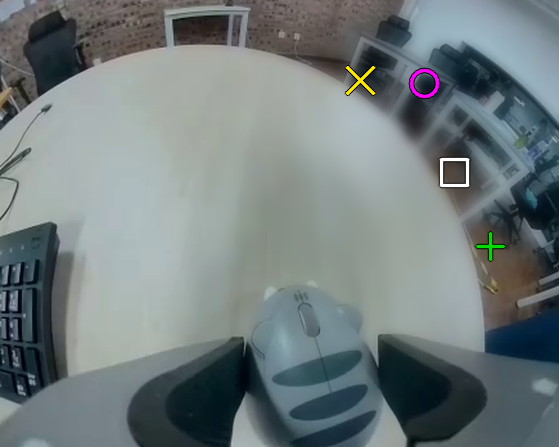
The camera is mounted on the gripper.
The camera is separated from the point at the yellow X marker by 2.53 meters.
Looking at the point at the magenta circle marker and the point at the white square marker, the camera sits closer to the point at the white square marker.
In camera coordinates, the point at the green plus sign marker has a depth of 1.17 meters.
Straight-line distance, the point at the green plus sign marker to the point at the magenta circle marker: 2.41 meters.
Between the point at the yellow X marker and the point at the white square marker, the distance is 2.00 meters.
